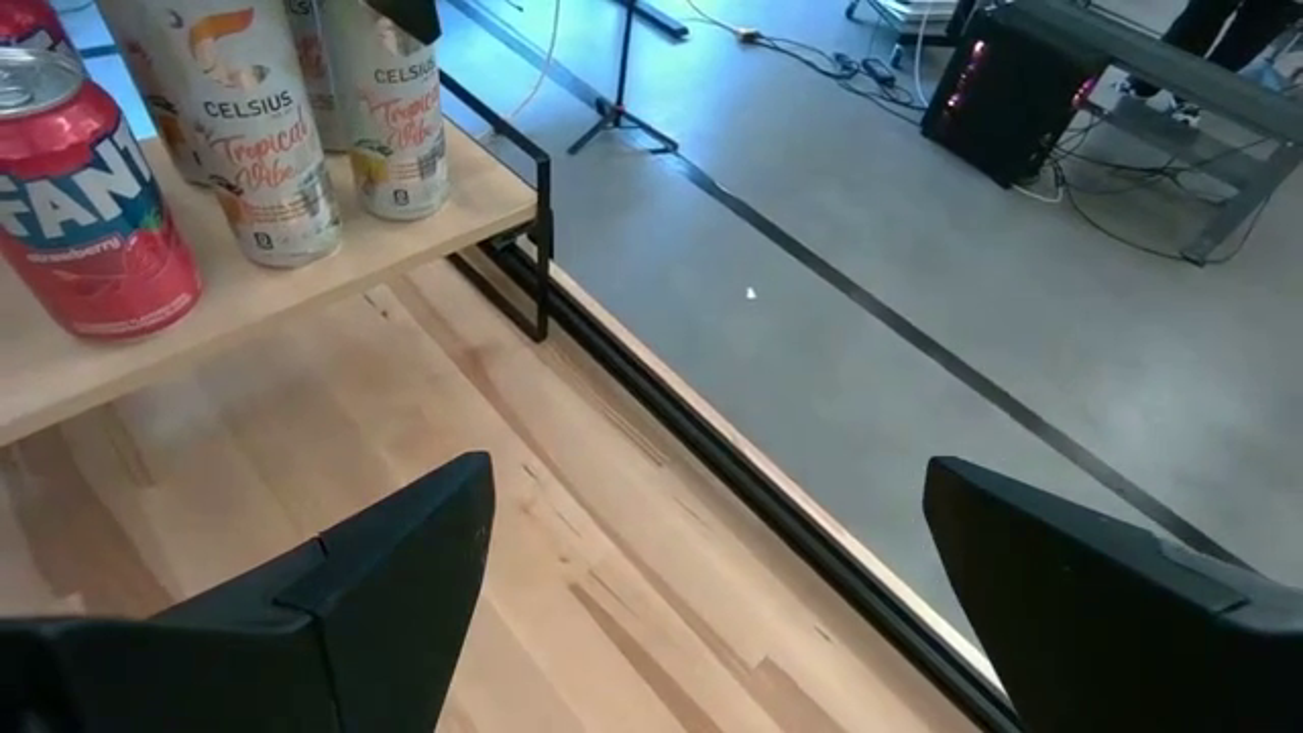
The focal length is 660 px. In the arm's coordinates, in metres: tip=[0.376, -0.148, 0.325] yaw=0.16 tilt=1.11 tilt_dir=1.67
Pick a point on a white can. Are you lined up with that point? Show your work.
White can: pixel (381, 62)
Where the gripper would land if lowered straight down: below the picture
Gap right in the picture ≈ -0.157 m
Gap up in the picture ≈ 0.295 m
Picture right, in the arm's axes = (cos(yaw), sin(yaw)) = (cos(0.16), sin(0.16)) = (0.987, 0.159)
Picture up, in the arm's axes = (-sin(yaw), cos(yaw)) = (-0.159, 0.987)
Move = gap right * picture right + gap up * picture up = -0.157 * (0.987, 0.159) + 0.295 * (-0.159, 0.987) = (-0.202, 0.266) m
Target = tip + move = (0.376, -0.148) + (-0.202, 0.266) = (0.174, 0.118) m
Distance to move = sqrt((-0.202)^2 + 0.266^2) = 0.334 m
Lined up (within 0.02 m)? 0.334 >= 0.02, so no
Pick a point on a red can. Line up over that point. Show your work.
Red can: pixel (96, 253)
Where the gripper would land if lowered straight down: below the picture
Gap right in the picture ≈ -0.246 m
Gap up in the picture ≈ 0.164 m
Picture right, in the arm's axes = (cos(yaw), sin(yaw)) = (cos(0.16), sin(0.16)) = (0.987, 0.159)
Picture up, in the arm's axes = (-sin(yaw), cos(yaw)) = (-0.159, 0.987)
Move = gap right * picture right + gap up * picture up = -0.246 * (0.987, 0.159) + 0.164 * (-0.159, 0.987) = (-0.269, 0.123) m
Target = tip + move = (0.376, -0.148) + (-0.269, 0.123) = (0.107, -0.025) m
Distance to move = sqrt((-0.269)^2 + 0.123^2) = 0.296 m
Lined up to begin with (within 0.02 m)? 0.296 >= 0.02, so no
